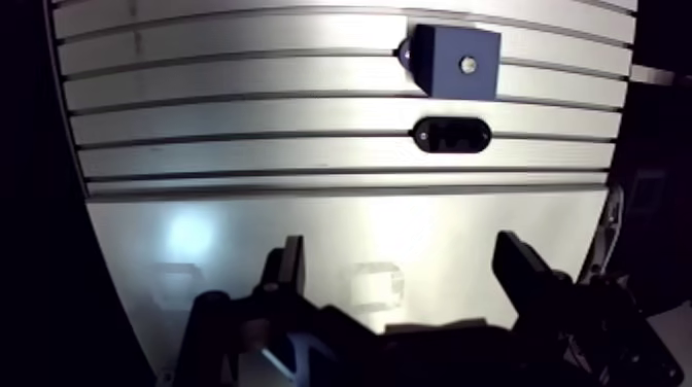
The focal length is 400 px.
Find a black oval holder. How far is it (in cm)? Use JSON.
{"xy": [452, 134], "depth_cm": 47.0}
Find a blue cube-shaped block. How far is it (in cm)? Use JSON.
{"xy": [455, 63], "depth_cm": 37.0}
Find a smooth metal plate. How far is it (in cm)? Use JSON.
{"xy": [258, 226], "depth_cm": 51.9}
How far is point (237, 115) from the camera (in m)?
0.459
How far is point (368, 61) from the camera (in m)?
0.435
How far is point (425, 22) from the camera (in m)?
0.413
